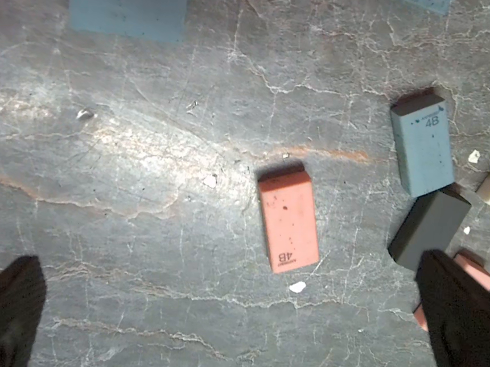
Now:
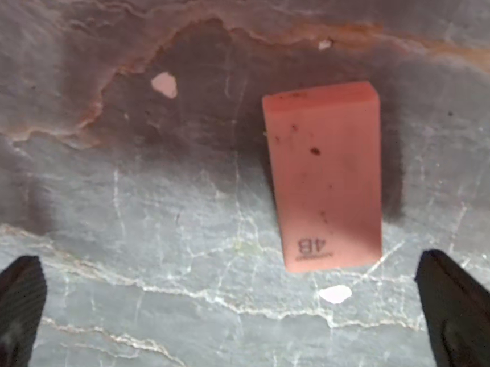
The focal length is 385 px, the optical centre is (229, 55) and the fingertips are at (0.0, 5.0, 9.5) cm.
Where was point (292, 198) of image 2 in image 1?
[274, 232]
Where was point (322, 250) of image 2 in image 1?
[291, 258]
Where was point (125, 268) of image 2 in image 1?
[182, 287]
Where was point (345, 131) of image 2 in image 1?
[298, 196]
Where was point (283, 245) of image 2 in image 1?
[270, 260]
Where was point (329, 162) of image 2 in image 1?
[292, 212]
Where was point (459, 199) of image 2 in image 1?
[354, 224]
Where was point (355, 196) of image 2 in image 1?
[305, 228]
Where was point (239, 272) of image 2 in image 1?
[245, 280]
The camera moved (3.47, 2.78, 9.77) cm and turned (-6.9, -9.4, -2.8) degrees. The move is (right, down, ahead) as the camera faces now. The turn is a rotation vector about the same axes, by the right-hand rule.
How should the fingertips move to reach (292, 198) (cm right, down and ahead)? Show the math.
Match in image 1: (274, 232)
Lens distortion: small
With the camera's turn undone = (274, 232) rotated by (6.9, 9.4, 2.8) degrees = (329, 186)
Parallax in x = 329 - 292 = 37 px
Pixels from centre = 329 - 229 = 100 px
Depth = (focal length × move right - pixels from centre × move ahead) / parallax = (385 × 3.47 - 100 × 9.77) / 37 = (1335.95 - 977) / 37 = 358.95 / 37 = 9.7 cm
Right of the camera ≈ 1.6 cm
Down from the camera ≈ 3.4 cm
Offset = (right, down, depth) - fingertips = (1.6, 3.4, 9.7) - (0.0, 5.0, 9.5) = (1.6, -1.6, 0.2) cm
Would the fingertips close on that exact spot? maybe
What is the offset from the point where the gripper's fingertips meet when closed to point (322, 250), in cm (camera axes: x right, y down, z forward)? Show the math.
Match in image 1: (291, 258)
Lens distortion: small, but non-square pixels can throw off triangulation
Depth by eye ≈ 9.6 cm
Right of the camera ≈ 2.3 cm
Down from the camera ≈ 4.6 cm
Offset = (right, down, depth) - fingertips = (2.3, 4.6, 9.6) - (0.0, 5.0, 9.5) = (2.3, -0.4, 0.1) cm
Would the fingertips close on that exact spot? maybe
